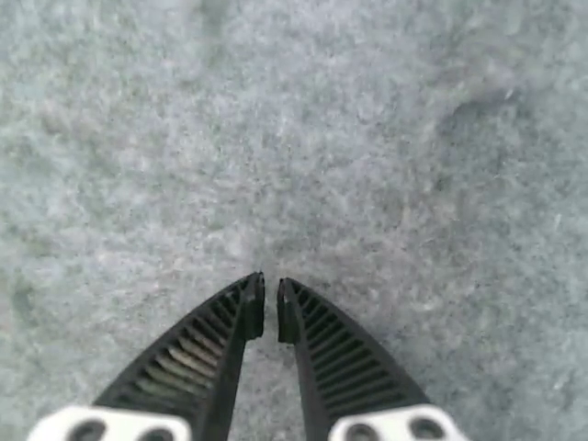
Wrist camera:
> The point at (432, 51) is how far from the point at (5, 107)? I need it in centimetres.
13.5cm
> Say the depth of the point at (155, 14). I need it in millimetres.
131mm
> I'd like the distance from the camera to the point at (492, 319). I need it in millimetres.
130mm
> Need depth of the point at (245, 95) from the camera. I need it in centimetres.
13.1cm
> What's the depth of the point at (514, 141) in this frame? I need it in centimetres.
13.2cm
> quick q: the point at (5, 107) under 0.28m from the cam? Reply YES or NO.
YES
